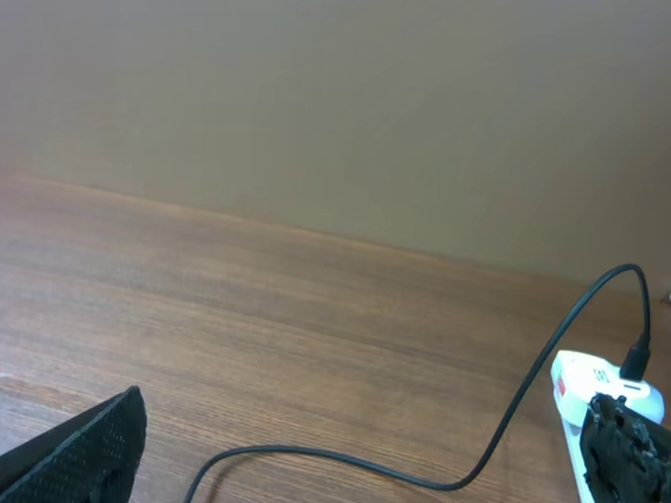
**Could you estimate how far point (523, 405) is from the camera (centimetres)? A rough figure will do. Don't use digits.**
Thirty-seven centimetres.

**Tell which is farther away: point (590, 186) or point (119, 125).**
Point (119, 125).

**Seen from the camera, which is farther off, point (308, 53) or point (366, 358)?**
Point (308, 53).

**By what amount is point (109, 171) deeper than point (614, 91) (centimetres)? A rough figure will do. Don't use digits.**
Twenty-one centimetres.

